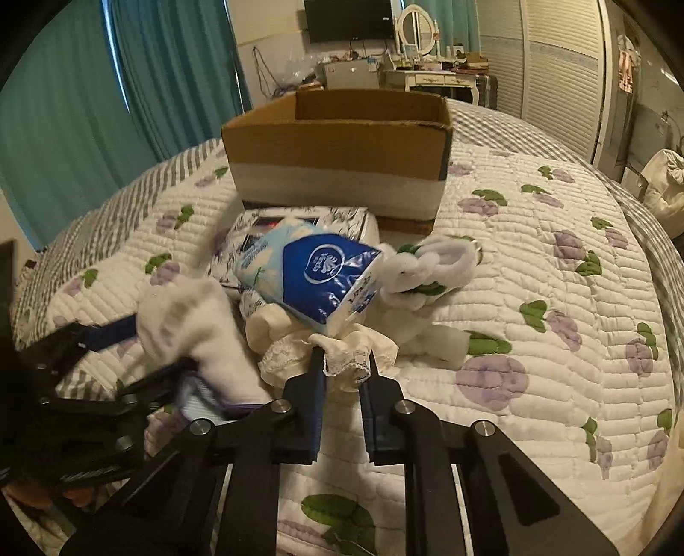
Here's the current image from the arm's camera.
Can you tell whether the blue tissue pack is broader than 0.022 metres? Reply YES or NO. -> YES
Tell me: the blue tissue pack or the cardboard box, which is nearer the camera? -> blue tissue pack
